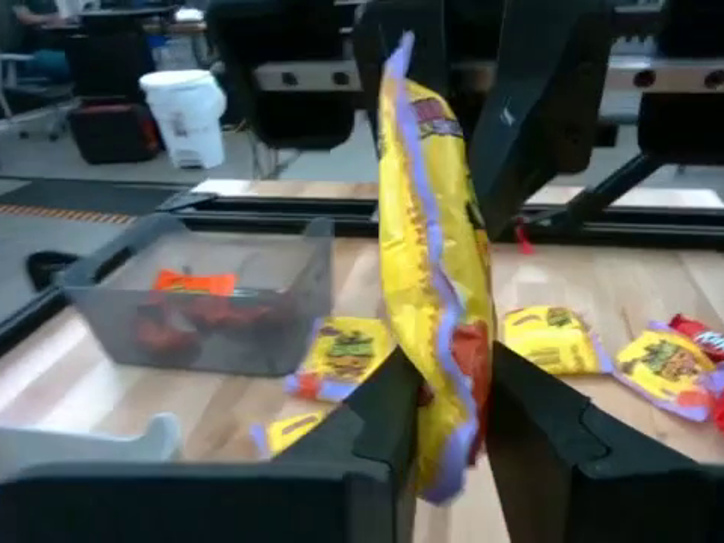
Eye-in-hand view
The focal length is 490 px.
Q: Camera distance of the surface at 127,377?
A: 415 millimeters
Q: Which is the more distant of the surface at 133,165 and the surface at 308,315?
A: the surface at 133,165
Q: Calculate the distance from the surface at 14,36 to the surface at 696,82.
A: 5386 millimeters
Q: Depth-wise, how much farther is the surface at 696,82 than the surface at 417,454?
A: 62 millimeters
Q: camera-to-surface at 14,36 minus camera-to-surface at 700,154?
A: 4108 millimeters
